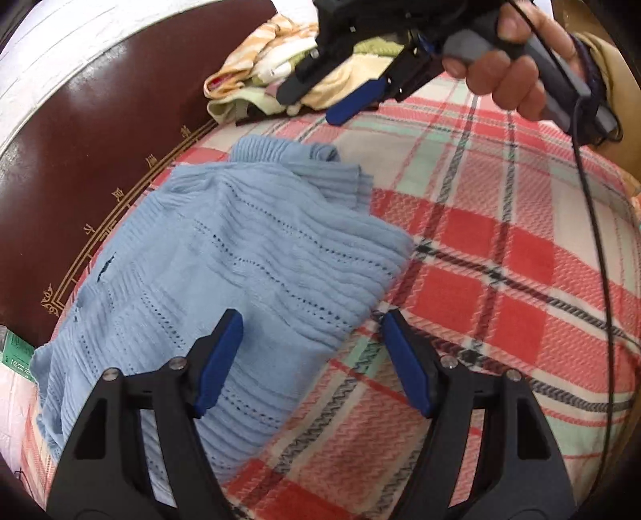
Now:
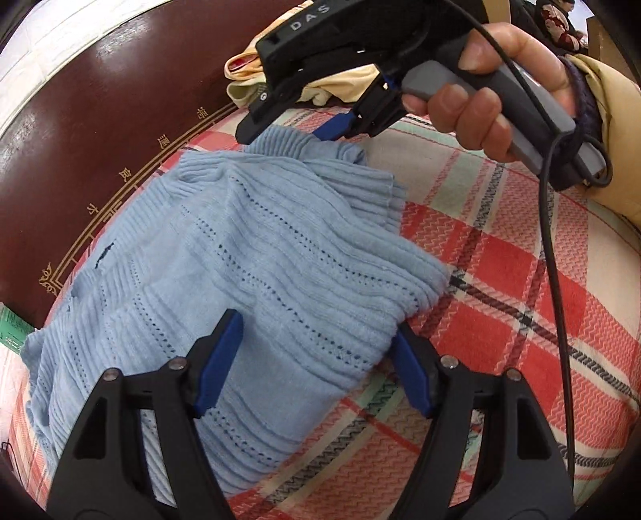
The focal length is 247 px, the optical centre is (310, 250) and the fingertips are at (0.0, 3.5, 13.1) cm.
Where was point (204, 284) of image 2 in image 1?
[202, 272]
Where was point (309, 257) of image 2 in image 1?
[290, 239]
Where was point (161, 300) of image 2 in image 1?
[165, 292]
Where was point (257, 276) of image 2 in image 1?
[247, 258]
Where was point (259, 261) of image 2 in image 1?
[248, 247]
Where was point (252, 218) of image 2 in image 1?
[241, 214]
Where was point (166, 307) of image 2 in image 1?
[169, 298]
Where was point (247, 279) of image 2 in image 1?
[238, 263]
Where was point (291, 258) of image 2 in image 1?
[275, 242]
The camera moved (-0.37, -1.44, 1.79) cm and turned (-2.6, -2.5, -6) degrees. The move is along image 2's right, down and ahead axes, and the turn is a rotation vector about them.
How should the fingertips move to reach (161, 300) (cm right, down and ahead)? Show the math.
Same point in image 1: (165, 292)
Lens distortion: significant, but it mostly cancels in the depth
With the camera's turn undone = (165, 292) rotated by (2.6, 2.5, 6) degrees = (177, 265)
Shift in y = 265 − 300 = -35 px
Pixels from centre = 265 − 250 = 15 px
Depth = (focal length × move down − pixels from centre × move ahead) ÷ shift = (247 × (-1.44) − 15 × 1.79) ÷ (-35) = (-355.68 − 26.85) ÷ (-35) = -382.53 ÷ (-35) = 10.9 cm
Right of the camera ≈ -7.7 cm
Down from the camera ≈ 2.6 cm
From the fingertips = (right, down, depth) − fingertips = (-7.7, 2.6, 10.9) − (0.0, 3.5, 13.1) = (-7.7, -0.9, -2.2) cm
Is that point where the fingertips would close? no
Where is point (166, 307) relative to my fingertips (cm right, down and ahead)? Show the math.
Same point in image 1: (169, 298)
Lens distortion: too large to triangulate
Depth ≈ 11.5 cm
Right of the camera ≈ -7.8 cm
Down from the camera ≈ 3.1 cm
From the fingertips = (right, down, depth) − fingertips = (-7.8, 3.1, 11.5) − (0.0, 3.5, 13.1) = (-7.8, -0.4, -1.6) cm
Is that point where the fingertips would close? no
